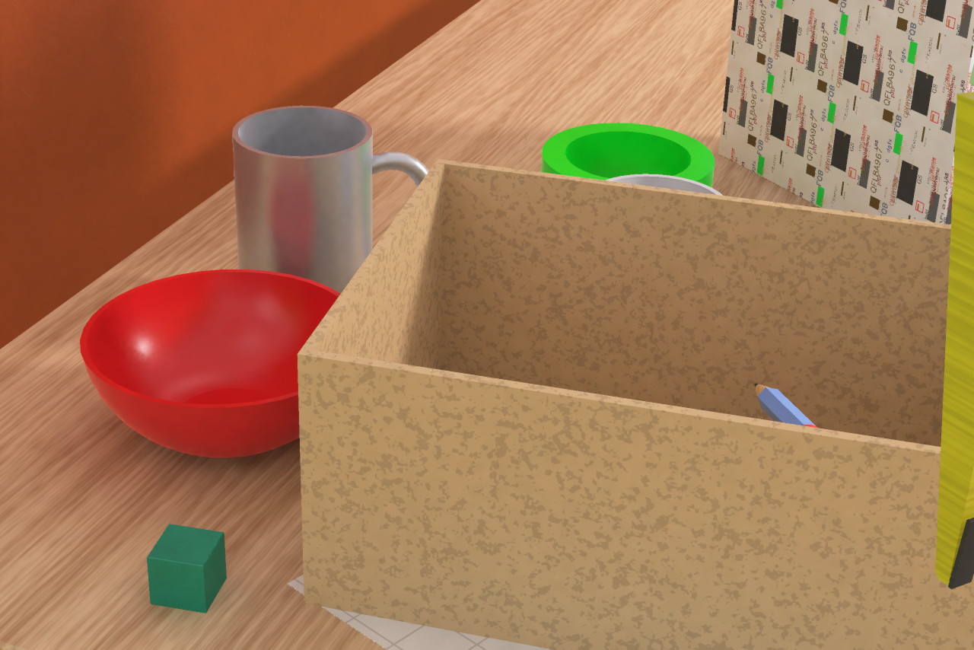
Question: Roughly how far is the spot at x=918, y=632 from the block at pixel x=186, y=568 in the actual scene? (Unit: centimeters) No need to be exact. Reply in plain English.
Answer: My estimate is 29 centimeters.

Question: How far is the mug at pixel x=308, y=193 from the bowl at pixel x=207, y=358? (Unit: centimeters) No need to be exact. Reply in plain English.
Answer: Straight line: 10 centimeters.

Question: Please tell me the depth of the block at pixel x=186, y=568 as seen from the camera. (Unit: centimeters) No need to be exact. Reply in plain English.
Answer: I'd say 69 centimeters.

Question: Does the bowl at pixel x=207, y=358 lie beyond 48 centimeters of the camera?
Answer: Yes

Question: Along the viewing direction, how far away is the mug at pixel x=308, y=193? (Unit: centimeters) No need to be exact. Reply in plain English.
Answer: It's about 86 centimeters away.

